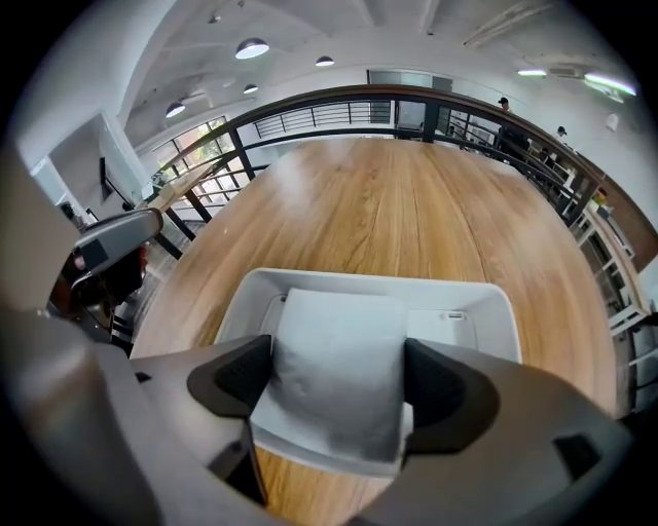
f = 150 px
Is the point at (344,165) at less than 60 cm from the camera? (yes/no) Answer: Yes.
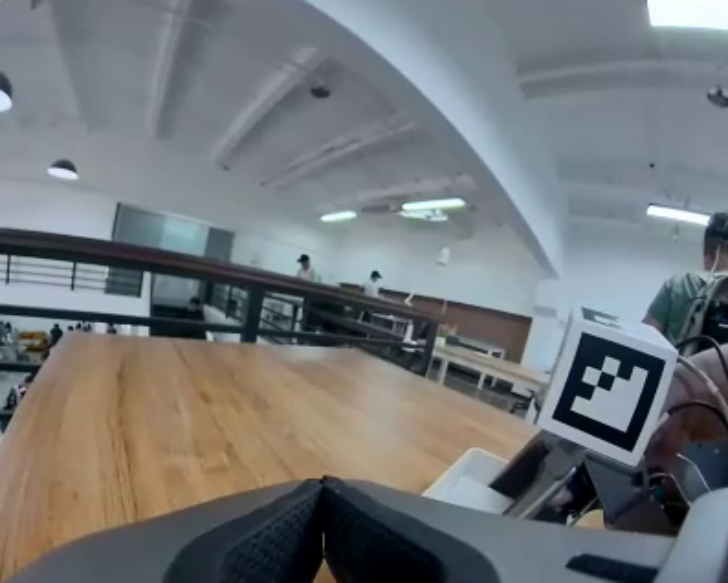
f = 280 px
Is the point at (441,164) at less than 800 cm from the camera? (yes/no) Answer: Yes.
